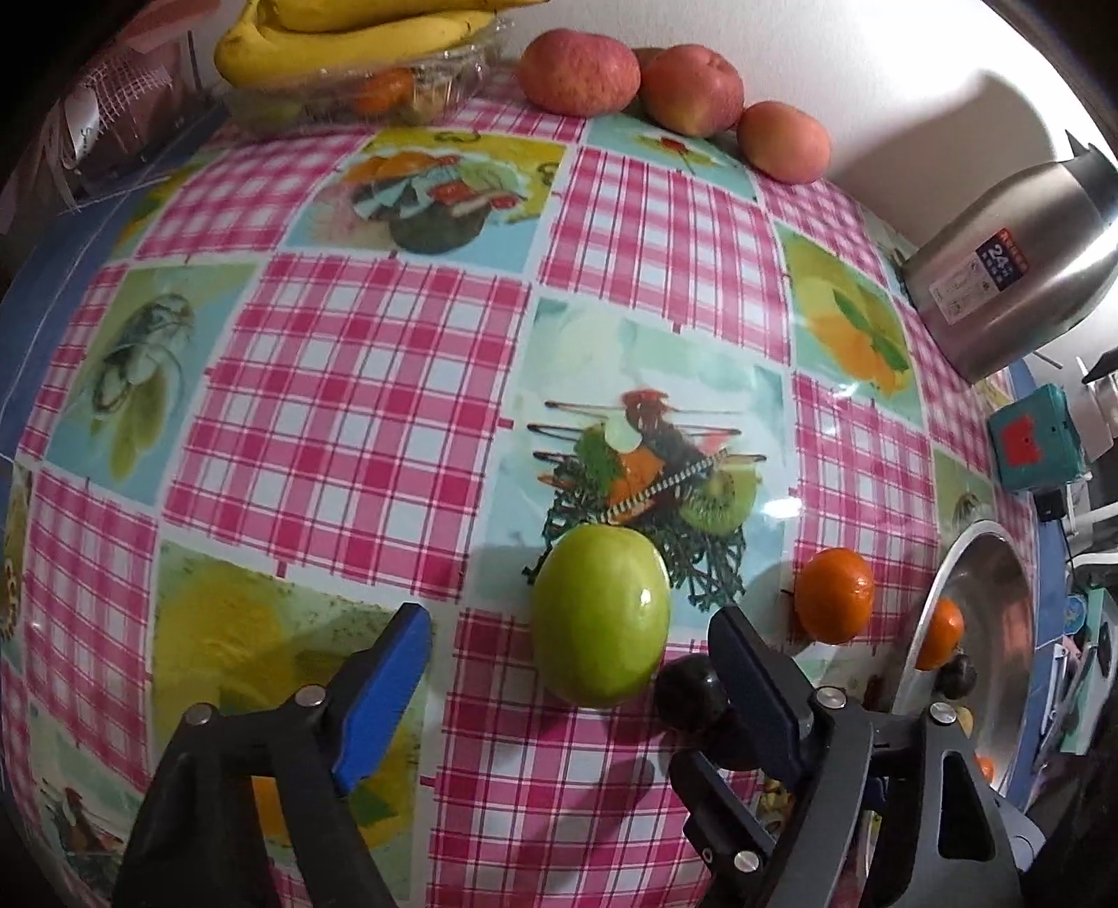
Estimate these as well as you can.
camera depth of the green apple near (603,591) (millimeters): 102
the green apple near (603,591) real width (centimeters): 4
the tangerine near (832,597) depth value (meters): 0.12
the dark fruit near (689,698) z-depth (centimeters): 12
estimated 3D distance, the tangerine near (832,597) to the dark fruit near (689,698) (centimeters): 6
